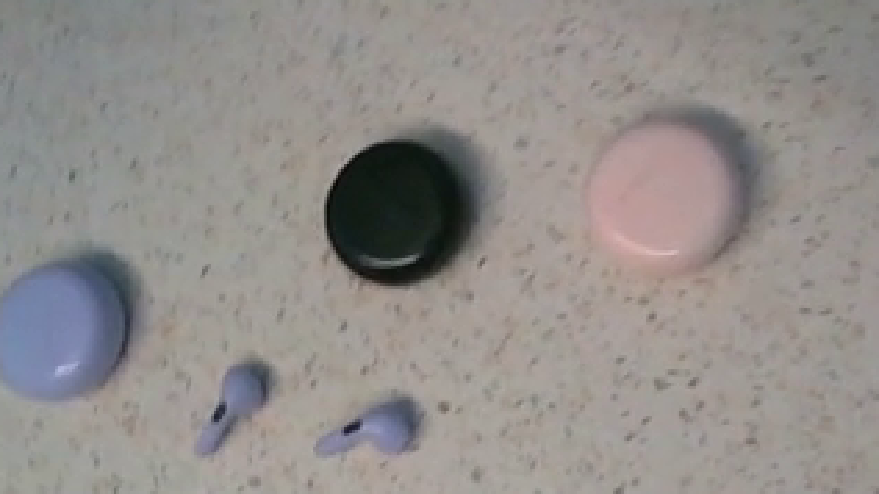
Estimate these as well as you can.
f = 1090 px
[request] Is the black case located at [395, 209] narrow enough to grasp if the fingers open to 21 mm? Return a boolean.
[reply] False
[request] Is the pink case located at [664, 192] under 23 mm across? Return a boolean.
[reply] False
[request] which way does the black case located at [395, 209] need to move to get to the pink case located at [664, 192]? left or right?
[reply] Right.
